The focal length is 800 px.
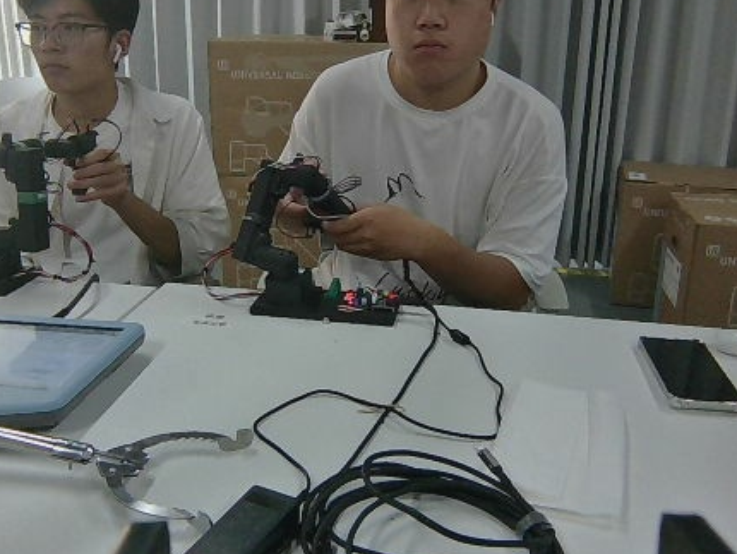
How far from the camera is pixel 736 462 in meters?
0.774

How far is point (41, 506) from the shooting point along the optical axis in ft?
2.261

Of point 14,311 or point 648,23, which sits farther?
point 648,23

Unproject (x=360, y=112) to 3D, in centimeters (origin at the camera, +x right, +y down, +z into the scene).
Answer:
(-1.3, -27.9, 134.1)

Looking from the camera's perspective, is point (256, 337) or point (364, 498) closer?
point (364, 498)

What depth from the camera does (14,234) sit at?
1134mm

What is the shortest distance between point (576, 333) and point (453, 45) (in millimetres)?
459

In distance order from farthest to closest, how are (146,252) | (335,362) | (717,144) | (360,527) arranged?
(717,144)
(146,252)
(335,362)
(360,527)

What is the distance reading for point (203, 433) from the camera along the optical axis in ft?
2.580

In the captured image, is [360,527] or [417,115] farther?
[417,115]

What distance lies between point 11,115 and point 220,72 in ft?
4.554

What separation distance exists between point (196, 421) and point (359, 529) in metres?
0.239

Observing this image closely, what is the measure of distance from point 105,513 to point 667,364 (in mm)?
632

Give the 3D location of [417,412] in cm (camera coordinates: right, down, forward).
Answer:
(5.2, 14.3, 85.1)

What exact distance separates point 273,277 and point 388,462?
1.300ft

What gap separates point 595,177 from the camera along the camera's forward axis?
3.229m

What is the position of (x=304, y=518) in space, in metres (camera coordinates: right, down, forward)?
(-0.052, 0.196, 0.656)

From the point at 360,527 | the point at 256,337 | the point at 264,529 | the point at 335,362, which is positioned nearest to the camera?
the point at 264,529

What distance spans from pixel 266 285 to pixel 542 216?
523 mm

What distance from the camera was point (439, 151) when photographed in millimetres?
1322

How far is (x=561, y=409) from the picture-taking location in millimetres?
855

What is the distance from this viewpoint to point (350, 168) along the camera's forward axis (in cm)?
136.5

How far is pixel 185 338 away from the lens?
39.52 inches
